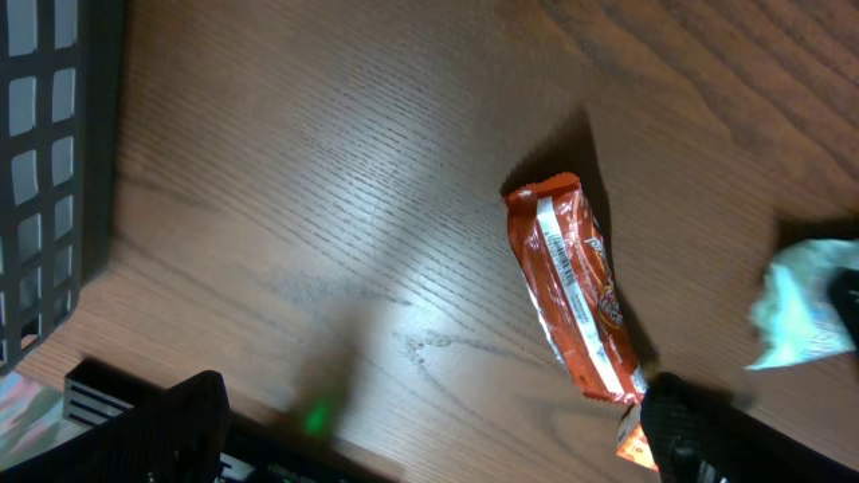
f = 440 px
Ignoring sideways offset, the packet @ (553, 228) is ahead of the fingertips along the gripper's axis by 5.6in.
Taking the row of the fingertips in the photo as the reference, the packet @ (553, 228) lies above it.
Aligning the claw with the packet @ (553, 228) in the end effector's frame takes 2.6in right and 1.0in down.
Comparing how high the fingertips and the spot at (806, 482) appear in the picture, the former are higher.
